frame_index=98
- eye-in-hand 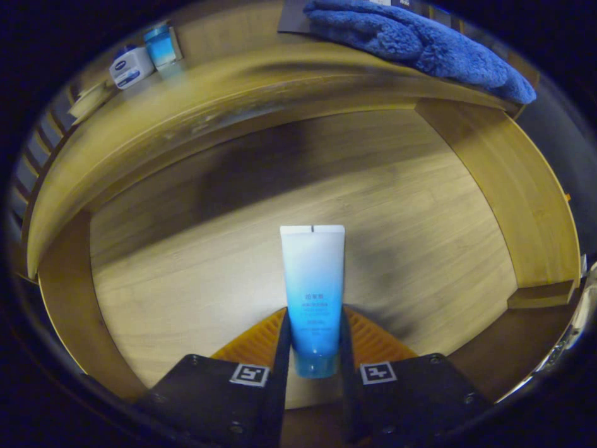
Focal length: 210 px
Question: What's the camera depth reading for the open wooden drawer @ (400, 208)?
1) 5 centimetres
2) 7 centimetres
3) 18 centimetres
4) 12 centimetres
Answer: 3

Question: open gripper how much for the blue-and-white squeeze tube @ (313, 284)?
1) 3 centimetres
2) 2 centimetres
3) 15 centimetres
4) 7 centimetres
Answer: 1

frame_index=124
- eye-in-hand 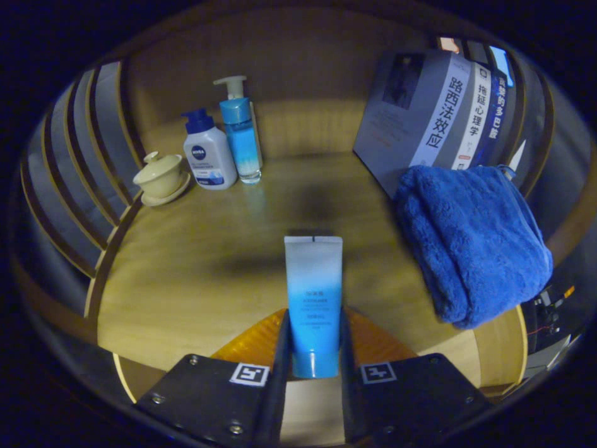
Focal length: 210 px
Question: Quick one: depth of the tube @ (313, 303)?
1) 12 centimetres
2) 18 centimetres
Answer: 1

